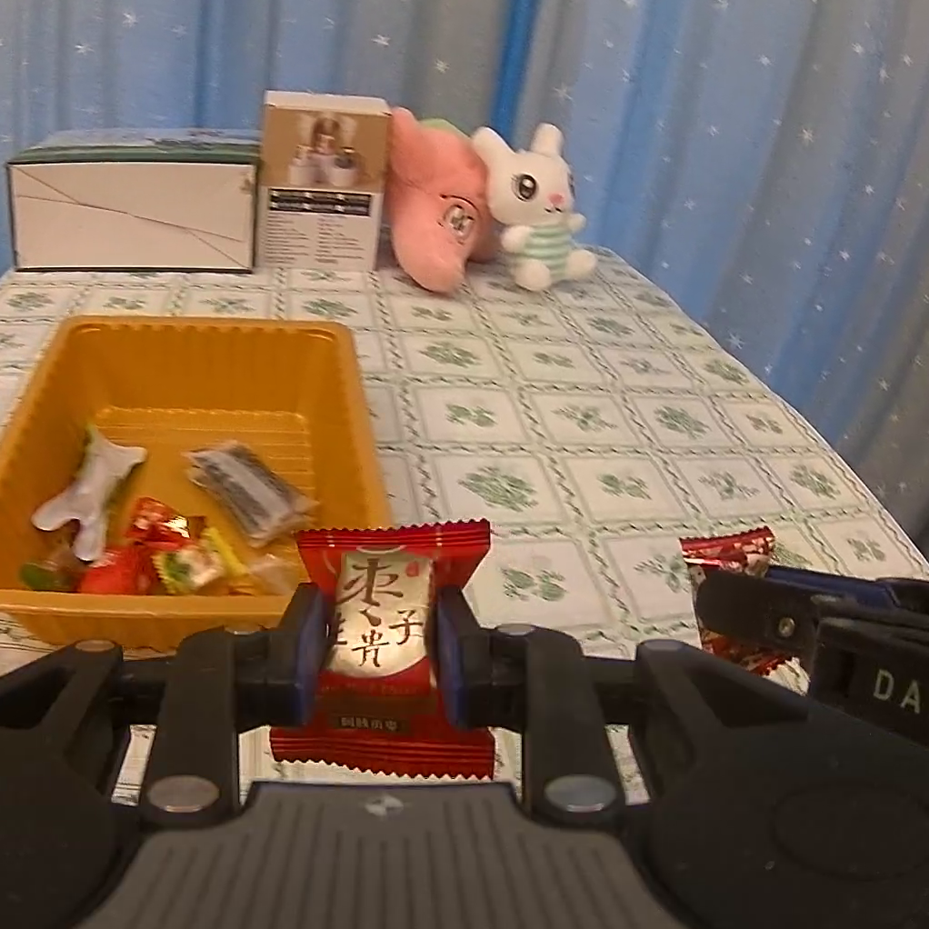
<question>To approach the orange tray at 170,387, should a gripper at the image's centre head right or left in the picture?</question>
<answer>Left.</answer>
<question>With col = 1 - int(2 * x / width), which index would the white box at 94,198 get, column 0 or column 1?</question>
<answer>Column 1.</answer>
